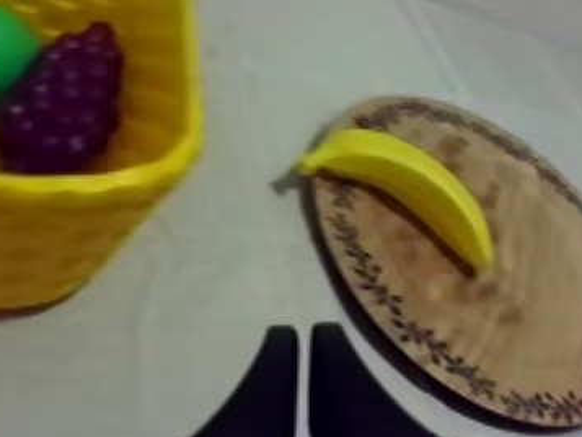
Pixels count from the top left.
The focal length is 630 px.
estimated depth of the spot at pixel [246, 255]	36.5 cm
camera-to-spot at pixel [338, 33] distance	56.6 cm
depth at the spot at pixel [336, 297]	36.4 cm
depth at the spot at pixel [121, 188]	22.5 cm
depth of the spot at pixel [260, 87]	47.5 cm
the spot at pixel [476, 150] or the spot at pixel [100, 77] farther away	The spot at pixel [476, 150]
